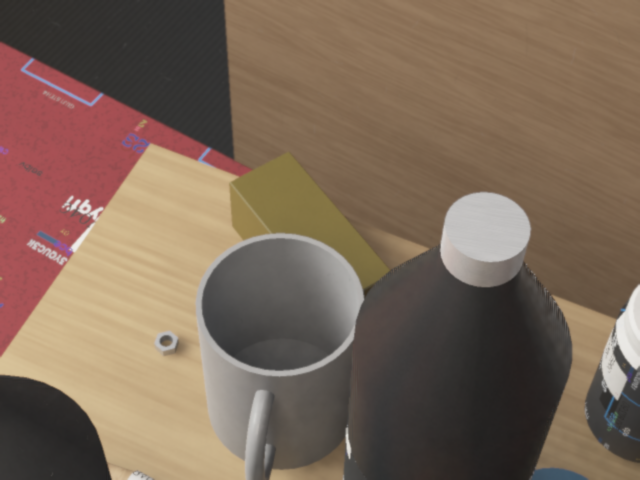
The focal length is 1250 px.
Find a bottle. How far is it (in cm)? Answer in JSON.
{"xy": [458, 357], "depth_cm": 46.2}
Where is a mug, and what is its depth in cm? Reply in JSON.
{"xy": [278, 329], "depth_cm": 75.8}
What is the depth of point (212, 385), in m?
0.679
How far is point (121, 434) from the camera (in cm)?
73.2
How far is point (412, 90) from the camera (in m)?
1.174
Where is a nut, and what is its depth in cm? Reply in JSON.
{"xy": [163, 338], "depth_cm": 76.6}
